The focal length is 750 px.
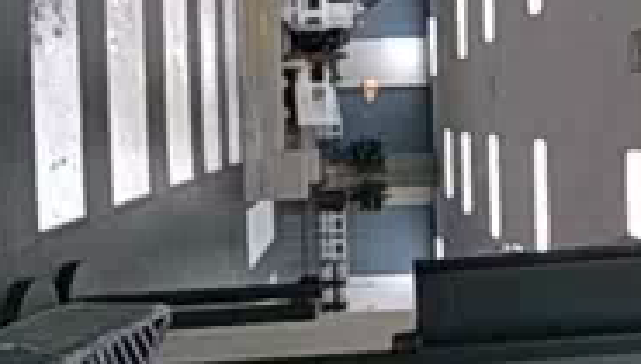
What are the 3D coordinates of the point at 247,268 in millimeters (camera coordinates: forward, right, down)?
(6149, -547, 676)

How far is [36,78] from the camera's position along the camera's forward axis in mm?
2490

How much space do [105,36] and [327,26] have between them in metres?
5.51

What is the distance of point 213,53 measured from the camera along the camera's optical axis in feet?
16.91

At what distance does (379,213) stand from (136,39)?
25.448 ft

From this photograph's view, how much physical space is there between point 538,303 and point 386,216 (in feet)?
30.72

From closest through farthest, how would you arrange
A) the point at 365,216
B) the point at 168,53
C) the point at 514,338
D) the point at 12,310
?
the point at 514,338 → the point at 12,310 → the point at 168,53 → the point at 365,216

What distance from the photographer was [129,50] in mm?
3438

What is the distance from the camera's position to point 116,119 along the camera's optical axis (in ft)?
10.53

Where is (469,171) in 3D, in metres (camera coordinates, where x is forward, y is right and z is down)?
(9.299, 1.887, -0.133)

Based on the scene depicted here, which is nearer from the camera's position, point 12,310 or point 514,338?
point 514,338

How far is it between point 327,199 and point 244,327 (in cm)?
823.5

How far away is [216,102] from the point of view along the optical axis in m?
5.27

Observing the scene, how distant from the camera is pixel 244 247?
19.943 ft

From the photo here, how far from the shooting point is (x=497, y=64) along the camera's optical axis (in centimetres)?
787.5

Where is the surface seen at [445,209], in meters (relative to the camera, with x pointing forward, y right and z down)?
(10.594, 1.794, 0.389)

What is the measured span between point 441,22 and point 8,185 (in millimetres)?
8978

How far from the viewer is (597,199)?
15.892 feet

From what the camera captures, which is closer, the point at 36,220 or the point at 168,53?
the point at 36,220

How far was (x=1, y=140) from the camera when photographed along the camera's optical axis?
2.25 meters

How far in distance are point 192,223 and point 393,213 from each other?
268.34 inches

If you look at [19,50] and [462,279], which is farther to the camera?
[19,50]

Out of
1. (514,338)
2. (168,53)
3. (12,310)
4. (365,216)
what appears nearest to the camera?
(514,338)
